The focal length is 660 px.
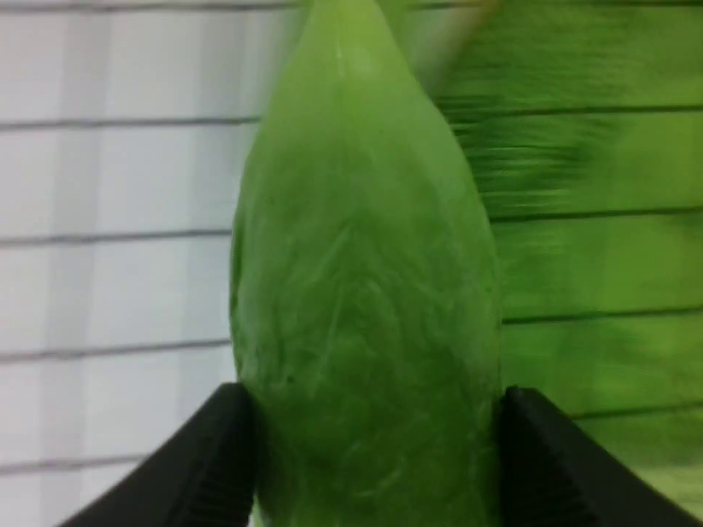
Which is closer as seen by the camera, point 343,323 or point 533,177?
point 343,323

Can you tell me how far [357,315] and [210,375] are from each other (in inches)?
6.30

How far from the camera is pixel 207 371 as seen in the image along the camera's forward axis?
0.795ft

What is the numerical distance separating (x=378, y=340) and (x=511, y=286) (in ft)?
0.524

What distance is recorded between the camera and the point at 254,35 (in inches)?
9.36

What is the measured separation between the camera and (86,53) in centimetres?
23.5

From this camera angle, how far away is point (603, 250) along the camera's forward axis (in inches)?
9.74

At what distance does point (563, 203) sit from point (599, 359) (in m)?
0.062

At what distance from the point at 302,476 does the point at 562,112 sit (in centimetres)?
18.4

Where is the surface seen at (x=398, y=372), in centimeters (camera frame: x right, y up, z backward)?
(0.7, -1.6, -9.6)

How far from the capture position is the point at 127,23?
0.235 meters

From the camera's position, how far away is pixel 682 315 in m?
0.253

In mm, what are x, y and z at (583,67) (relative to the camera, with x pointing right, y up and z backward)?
(83, 70, -238)

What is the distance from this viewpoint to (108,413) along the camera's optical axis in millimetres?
240

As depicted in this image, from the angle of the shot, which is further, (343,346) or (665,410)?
(665,410)

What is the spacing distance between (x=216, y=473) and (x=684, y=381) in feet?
0.726

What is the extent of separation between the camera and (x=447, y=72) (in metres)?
0.237

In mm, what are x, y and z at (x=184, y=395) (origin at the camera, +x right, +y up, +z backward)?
(-61, -48, -242)

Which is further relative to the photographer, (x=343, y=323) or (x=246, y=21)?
(x=246, y=21)

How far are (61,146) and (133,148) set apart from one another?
25 mm

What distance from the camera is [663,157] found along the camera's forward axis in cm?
24.6
